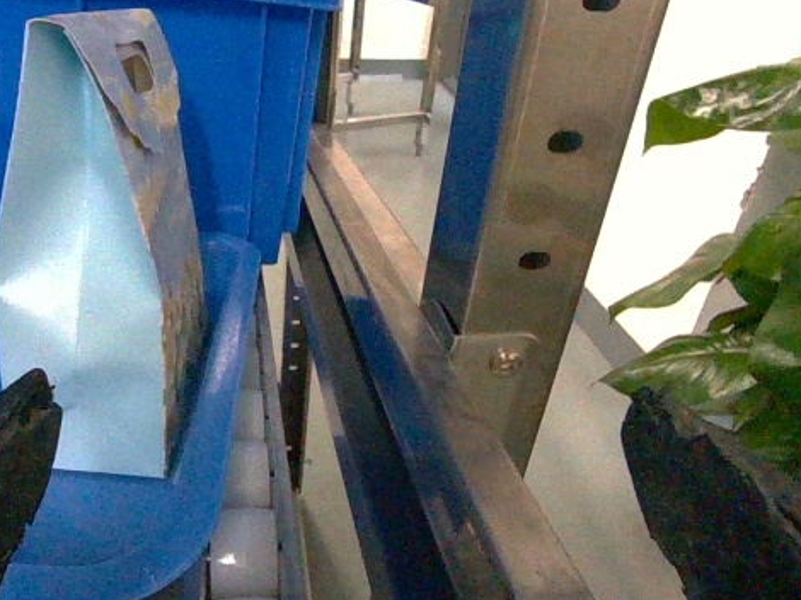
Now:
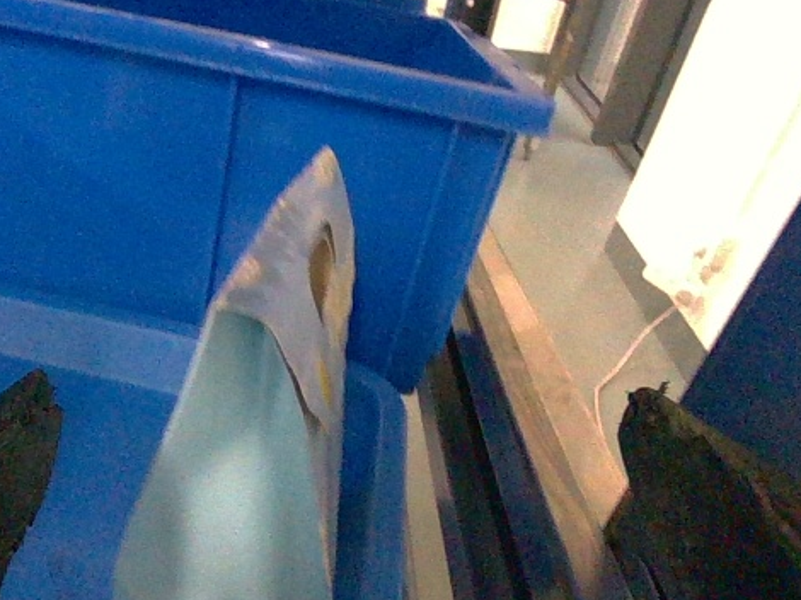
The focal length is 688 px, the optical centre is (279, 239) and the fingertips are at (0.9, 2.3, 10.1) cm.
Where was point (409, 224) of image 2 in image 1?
[243, 100]
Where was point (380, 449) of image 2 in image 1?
[238, 277]
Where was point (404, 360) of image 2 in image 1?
[260, 225]
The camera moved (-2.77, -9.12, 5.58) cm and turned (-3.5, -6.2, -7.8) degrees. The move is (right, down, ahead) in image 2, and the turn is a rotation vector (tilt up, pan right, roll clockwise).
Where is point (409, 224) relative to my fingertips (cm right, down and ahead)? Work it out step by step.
Same point in image 1: (243, 100)
Lens distortion: small
Without the rotation = (243, 100) rotated by (3.5, 6.2, 7.8) degrees = (340, 57)
Parallax in y = 57 - 224 = -167 px
Pixels from centre = 57 - 239 = -182 px
Depth = (focal length × move down - pixels from centre × move ahead) / parallax = (688 × (-9.12) - (-182) × 5.58) / (-167) = (-6274.56 - (-1015.56)) / (-167) = -5259 / (-167) = 31.5 cm
Right of the camera = (x - centre x) × depth / focal length = (409 - 279) × 31.5 / 688 = 6.0 cm
Down from the camera = (y - centre y) × depth / focal length = (224 - 239) × 31.5 / 688 = -0.7 cm
From the fingertips = (right, down, depth) - fingertips = (6.0, -0.7, 31.5) - (0.9, 2.3, 10.1) = (5.1, -3.0, 21.4) cm
Between the fingers? no
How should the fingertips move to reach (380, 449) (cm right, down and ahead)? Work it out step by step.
Same point in image 1: (238, 277)
Lens distortion: small
Without the rotation = (238, 277) rotated by (3.5, 6.2, 7.8) degrees = (310, 234)
Parallax in y = 234 - 449 = -215 px
Pixels from centre = 234 - 239 = -5 px
Depth = (focal length × move down - pixels from centre × move ahead) / parallax = (688 × (-9.12) - (-5) × 5.58) / (-215) = (-6274.56 - (-27.9)) / (-215) = -6246.66 / (-215) = 29.1 cm
Right of the camera = (x - centre x) × depth / focal length = (380 - 279) × 29.1 / 688 = 4.3 cm
Down from the camera = (y - centre y) × depth / focal length = (449 - 239) × 29.1 / 688 = 8.9 cm
From the fingertips = (right, down, depth) - fingertips = (4.3, 8.9, 29.1) - (0.9, 2.3, 10.1) = (3.4, 6.6, 19.0) cm
Between the fingers? no
